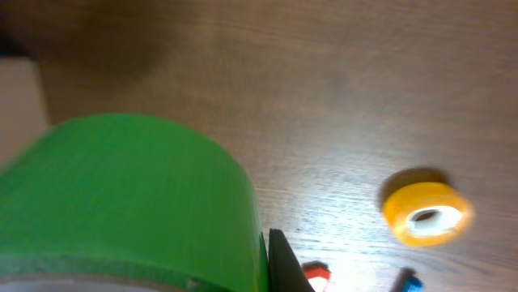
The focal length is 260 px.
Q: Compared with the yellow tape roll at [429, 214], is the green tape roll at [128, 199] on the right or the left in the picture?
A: left
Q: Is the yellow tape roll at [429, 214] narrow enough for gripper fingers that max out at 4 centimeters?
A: no
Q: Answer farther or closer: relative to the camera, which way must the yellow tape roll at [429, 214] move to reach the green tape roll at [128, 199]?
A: closer
